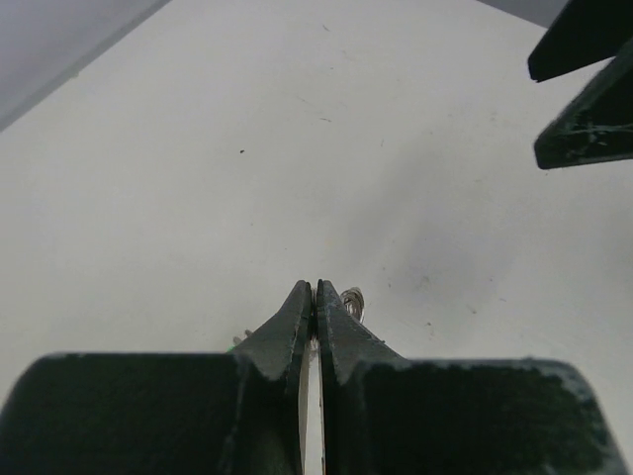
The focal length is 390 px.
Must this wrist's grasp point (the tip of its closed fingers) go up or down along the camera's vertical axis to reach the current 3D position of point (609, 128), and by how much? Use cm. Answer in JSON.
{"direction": "up", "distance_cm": 5.5}

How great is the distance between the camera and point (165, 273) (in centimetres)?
35.5

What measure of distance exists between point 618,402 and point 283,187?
345mm

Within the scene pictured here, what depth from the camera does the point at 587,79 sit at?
0.463 m

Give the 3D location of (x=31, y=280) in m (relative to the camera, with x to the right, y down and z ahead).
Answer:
(-0.262, 0.036, 0.351)

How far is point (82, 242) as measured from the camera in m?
0.367

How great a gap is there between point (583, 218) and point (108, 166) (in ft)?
1.601

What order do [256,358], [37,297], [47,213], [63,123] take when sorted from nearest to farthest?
[256,358] < [37,297] < [47,213] < [63,123]

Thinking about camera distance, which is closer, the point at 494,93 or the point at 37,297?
the point at 37,297

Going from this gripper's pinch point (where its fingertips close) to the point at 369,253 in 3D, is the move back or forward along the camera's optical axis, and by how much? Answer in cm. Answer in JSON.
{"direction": "forward", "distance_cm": 21.6}

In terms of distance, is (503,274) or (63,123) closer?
(503,274)

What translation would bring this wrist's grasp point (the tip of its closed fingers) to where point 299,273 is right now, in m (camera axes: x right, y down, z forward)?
(-0.016, 0.011, 0.207)

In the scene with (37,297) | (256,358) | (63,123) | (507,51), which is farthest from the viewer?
(507,51)

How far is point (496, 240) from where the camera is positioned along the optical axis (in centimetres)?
37.2

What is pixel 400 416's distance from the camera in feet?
0.102

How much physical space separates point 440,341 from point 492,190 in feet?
0.555

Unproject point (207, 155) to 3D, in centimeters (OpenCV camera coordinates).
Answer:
(-11.6, -9.1, 41.0)

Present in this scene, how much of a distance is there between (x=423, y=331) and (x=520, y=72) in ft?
1.142

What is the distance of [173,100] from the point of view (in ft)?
1.452

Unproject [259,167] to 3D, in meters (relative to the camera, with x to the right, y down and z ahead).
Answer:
(-0.060, -0.077, 0.405)

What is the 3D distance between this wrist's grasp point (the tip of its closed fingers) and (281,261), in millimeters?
214

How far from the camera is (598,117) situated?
4.93 inches

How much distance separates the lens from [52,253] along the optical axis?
36.3 centimetres

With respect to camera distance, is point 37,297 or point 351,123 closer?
point 37,297

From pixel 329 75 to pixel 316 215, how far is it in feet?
0.624

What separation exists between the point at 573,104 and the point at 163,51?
0.483 metres

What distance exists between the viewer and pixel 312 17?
1.658ft
